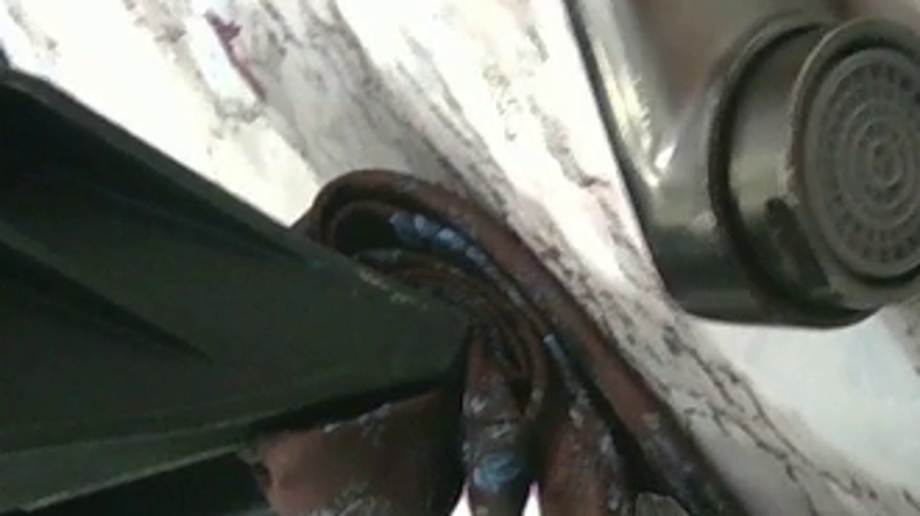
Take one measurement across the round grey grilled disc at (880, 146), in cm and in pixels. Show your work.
True span ~ 1.9 cm
Edges: (880, 46), (880, 280)
Apparent span = 280 - 46 = 234 px
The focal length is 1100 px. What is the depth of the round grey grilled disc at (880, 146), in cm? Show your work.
Distance = focal length * true span / apparent span = 1100 * 1.9 / 234 = 8.9 cm
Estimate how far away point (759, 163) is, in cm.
8.5
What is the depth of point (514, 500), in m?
0.17
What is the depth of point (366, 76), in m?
0.19
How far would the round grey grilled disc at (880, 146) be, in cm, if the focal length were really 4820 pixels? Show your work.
Distance = focal length * true span / apparent span = 4820 * 1.9 / 234 = 39.1 cm
